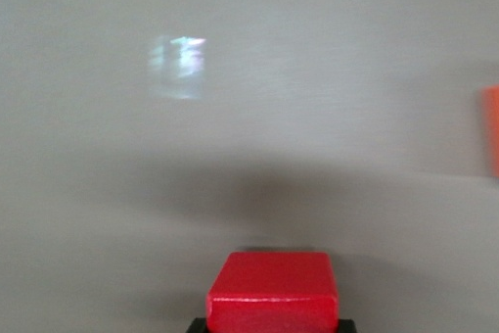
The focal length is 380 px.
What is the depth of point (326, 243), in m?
0.204
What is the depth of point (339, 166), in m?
0.197
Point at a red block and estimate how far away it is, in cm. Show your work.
Location: (272, 316)
Opposite edges: (208, 329), (336, 329)
Apparent span = 336 - 208 = 128 px
Actual span ≈ 4.8 cm
Depth = focal length * actual span / apparent span = 380 * 4.8 / 128 = 14.2 cm
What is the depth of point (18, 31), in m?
0.181
